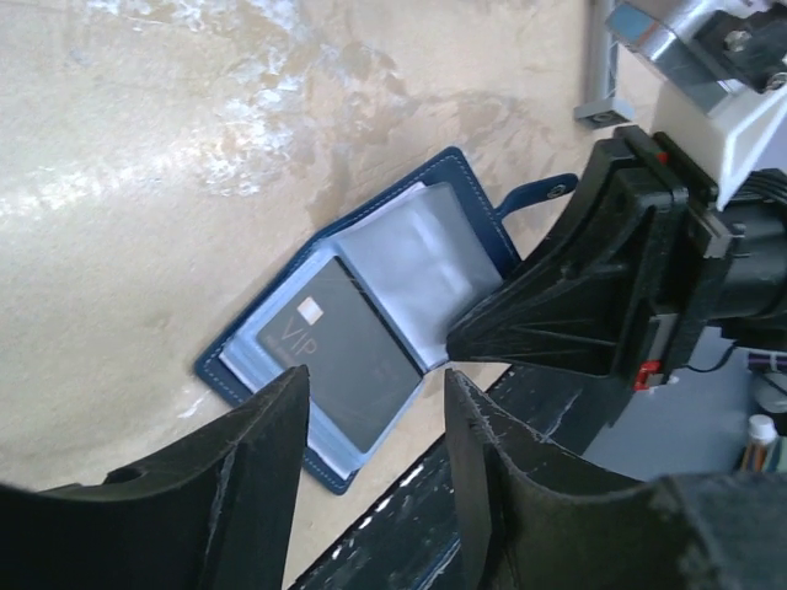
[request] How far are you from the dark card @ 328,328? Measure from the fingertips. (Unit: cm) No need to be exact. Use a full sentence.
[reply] Measured at the fingertips, my distance to the dark card @ 328,328 is 8 centimeters.
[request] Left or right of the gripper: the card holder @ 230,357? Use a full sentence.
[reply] Aligning the TCP with the card holder @ 230,357 requires a shift to the left.
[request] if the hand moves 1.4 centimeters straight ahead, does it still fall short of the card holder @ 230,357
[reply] Yes.
